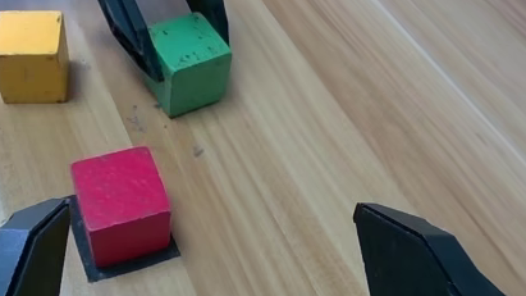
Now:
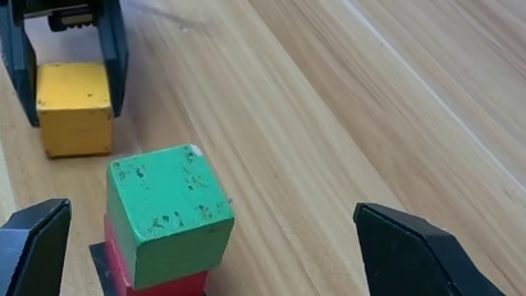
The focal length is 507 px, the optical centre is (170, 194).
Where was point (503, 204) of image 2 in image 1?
[476, 148]
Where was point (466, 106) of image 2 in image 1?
[445, 53]
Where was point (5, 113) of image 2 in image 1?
out of view
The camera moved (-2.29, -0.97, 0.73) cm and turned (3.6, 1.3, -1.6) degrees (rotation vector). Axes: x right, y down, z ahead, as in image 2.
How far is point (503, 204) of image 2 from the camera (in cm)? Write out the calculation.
Same point in image 1: (476, 148)
Lens distortion: small
Without the rotation = (476, 148) rotated by (-3.6, -1.3, 1.6) degrees = (460, 189)
Parallax in x = 460 - 503 = -43 px
Pixels from centre = 460 - 170 = 290 px
Depth = (focal length * move right - pixels from centre * move ahead) / parallax = (507 * (-2.29) - 290 * 0.73) / (-43) = (-1161.03 - 211.7) / (-43) = -1372.73 / (-43) = 31.9 cm
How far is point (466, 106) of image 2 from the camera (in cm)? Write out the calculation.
Same point in image 1: (445, 53)
Lens distortion: small
Without the rotation = (445, 53) rotated by (-3.6, -1.3, 1.6) degrees = (430, 96)
Parallax in x = 430 - 466 = -36 px
Pixels from centre = 430 - 170 = 260 px
Depth = (focal length * move right - pixels from centre * move ahead) / parallax = (507 * (-2.29) - 260 * 0.73) / (-36) = (-1161.03 - 189.8) / (-36) = -1350.83 / (-36) = 37.5 cm
